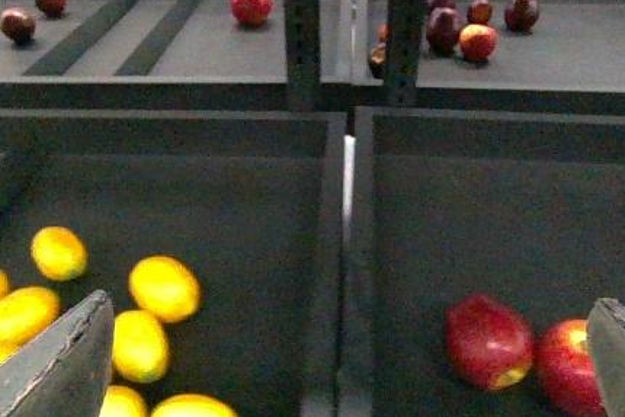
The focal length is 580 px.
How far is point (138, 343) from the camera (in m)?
0.563
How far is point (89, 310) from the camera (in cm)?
9.2
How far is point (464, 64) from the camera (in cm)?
115.5
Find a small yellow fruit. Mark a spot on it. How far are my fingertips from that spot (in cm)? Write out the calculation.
Where the fingertips would meet: at (348, 317), depth ≈ 10.0 cm
Small yellow fruit: at (162, 282), depth ≈ 63.1 cm
Ahead = object depth − fingertip depth = 63.1 − 10.0 = 53.1 cm
Right of the fingertips ≈ -16.1 cm
Down from the fingertips ≈ 8.2 cm
Distance = √(ahead² + right² + down²) = √(53.1² + (-16.1)² + 8.2²) = 56.1 cm
